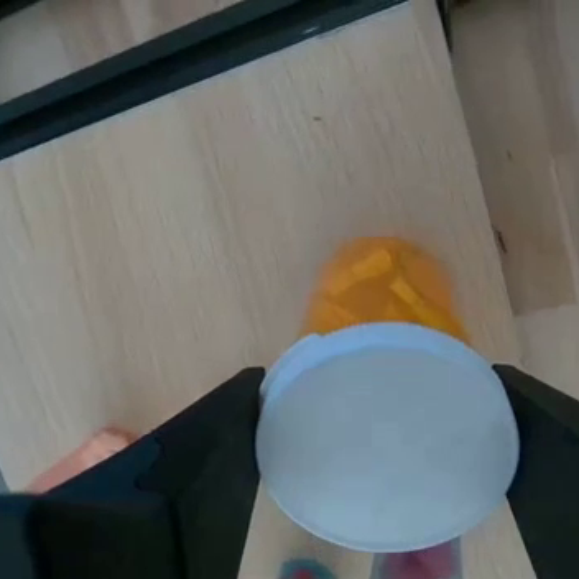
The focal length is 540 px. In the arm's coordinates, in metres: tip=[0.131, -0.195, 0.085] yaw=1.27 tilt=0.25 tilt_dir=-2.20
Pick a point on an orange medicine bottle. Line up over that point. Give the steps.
Orange medicine bottle: at (389, 412)
Where the gripper would land: (375, 388)
Offset right in the picture: about 0.005 m
Offset up in the picture: about 0.008 m (measured parallel to the ground, though from here the point appears below the landing spot)
Picture right, in the arm's axes = (cos(yaw), sin(yaw)) = (cos(1.27), sin(1.27)) = (0.296, 0.955)
Picture up, in the arm's axes = (-sin(yaw), cos(yaw)) = (-0.955, 0.296)
Move = offset right * picture right + offset up * picture up = 0.005 * (0.296, 0.955) + 0.008 * (-0.955, 0.296) = (-0.006, 0.007) m
Goal = tip + move = (0.131, -0.195) + (-0.006, 0.007) = (0.125, -0.188) m
Distance to move = sqrt((-0.006)^2 + 0.007^2) = 0.009 m
Lined up before moving (within 0.02 m)? 0.009 < 0.02, so yes
